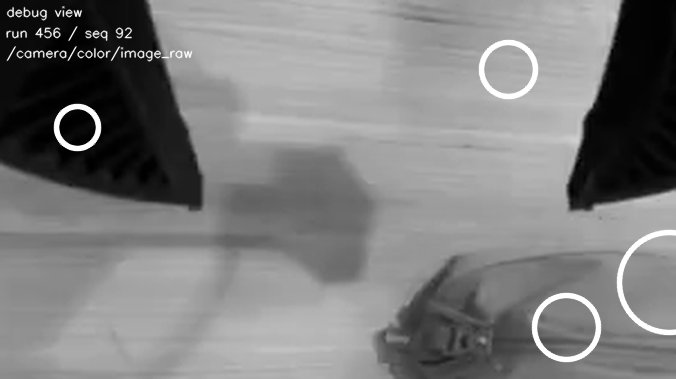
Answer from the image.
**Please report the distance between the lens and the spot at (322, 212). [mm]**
375

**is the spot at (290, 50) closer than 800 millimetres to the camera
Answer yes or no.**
yes

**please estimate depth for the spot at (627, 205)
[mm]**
408

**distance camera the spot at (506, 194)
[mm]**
396

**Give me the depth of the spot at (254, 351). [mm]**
356

